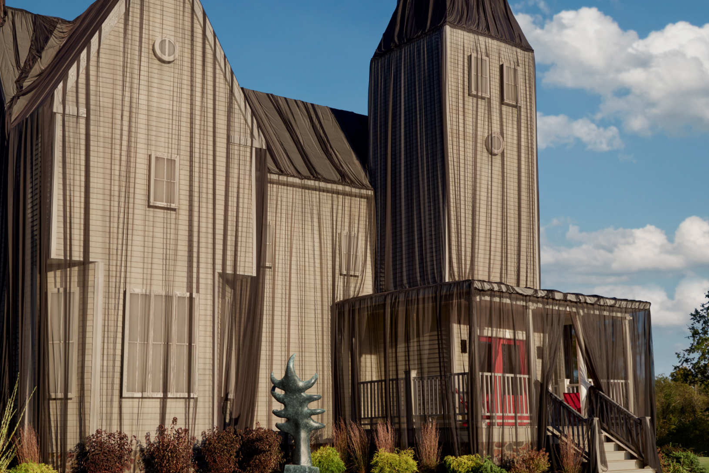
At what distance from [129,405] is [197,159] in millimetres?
4928

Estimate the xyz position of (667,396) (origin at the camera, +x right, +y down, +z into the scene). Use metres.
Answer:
(14.68, 7.48, 44.99)

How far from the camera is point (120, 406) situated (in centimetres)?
1625

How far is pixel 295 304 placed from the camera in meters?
20.2

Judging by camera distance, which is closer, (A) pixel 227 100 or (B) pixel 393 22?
(A) pixel 227 100

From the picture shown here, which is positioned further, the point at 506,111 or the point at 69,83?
the point at 506,111

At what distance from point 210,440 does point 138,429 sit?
51.3 inches

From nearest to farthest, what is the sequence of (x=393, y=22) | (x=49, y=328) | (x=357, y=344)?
1. (x=49, y=328)
2. (x=357, y=344)
3. (x=393, y=22)

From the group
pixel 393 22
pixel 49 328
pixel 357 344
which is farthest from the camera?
pixel 393 22

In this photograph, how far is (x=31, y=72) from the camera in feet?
62.8

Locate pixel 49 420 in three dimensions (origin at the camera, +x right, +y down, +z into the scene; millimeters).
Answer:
(-5231, 3161, 15557)

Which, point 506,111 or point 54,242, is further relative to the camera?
point 506,111

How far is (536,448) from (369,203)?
7.62m

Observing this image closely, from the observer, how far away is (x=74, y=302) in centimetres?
1611

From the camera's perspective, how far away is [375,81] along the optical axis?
23627 mm

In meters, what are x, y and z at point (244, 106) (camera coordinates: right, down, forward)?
(-2.31, -2.73, 18.97)

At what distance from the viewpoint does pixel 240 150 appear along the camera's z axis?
18678 mm

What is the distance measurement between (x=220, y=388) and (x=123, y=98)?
5.87 meters

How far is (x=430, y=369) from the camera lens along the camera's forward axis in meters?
19.2

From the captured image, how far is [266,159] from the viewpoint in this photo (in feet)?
62.9

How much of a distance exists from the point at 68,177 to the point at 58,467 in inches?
200

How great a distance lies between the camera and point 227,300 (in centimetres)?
1782

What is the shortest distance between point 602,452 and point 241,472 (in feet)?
21.4
